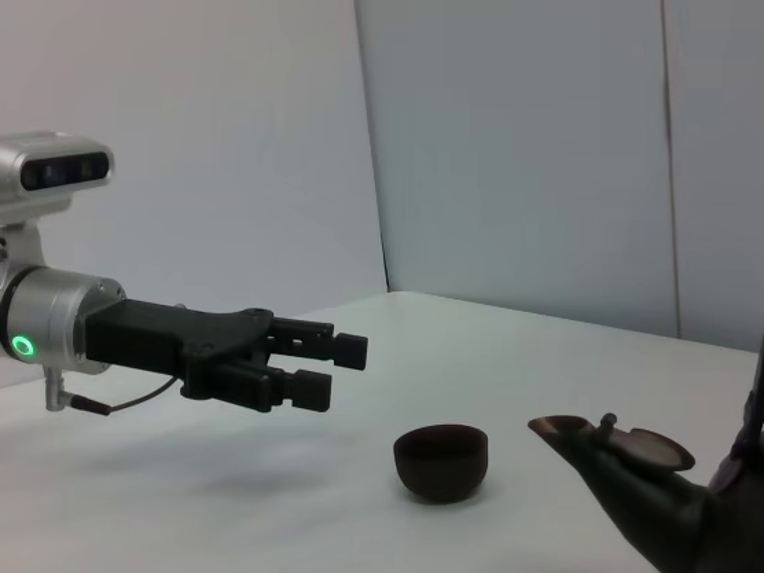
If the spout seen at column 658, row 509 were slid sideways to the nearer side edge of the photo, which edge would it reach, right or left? Right
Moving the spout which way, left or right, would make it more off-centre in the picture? Right
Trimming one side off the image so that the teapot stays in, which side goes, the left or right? Left
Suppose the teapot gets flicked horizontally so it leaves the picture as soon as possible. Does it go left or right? Right
